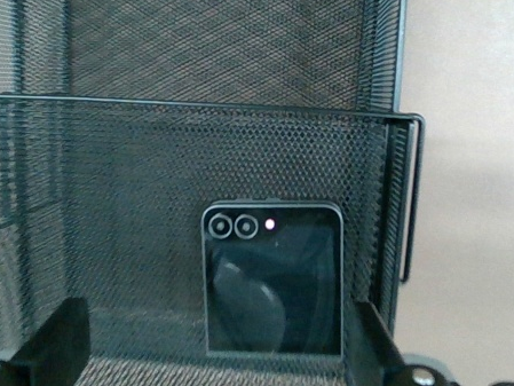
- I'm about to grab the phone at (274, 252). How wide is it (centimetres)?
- around 7.0 cm
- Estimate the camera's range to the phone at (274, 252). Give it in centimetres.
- around 22.4 cm
